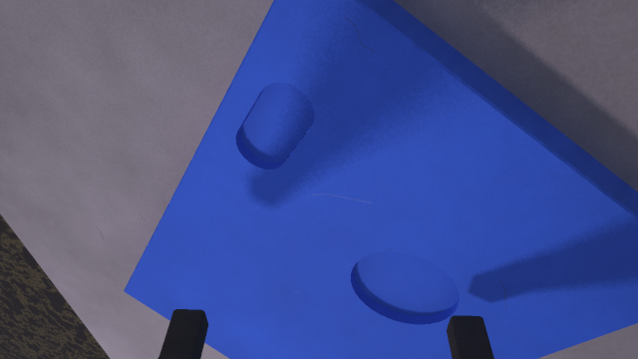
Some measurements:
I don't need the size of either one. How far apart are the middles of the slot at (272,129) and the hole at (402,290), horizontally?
0.066 m
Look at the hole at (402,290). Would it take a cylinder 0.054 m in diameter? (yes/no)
no
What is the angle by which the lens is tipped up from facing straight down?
43 degrees
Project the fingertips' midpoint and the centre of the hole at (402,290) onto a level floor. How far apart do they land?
0.019 m
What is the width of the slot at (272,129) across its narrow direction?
0.015 m
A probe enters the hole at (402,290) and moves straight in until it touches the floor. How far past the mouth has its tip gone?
0.004 m
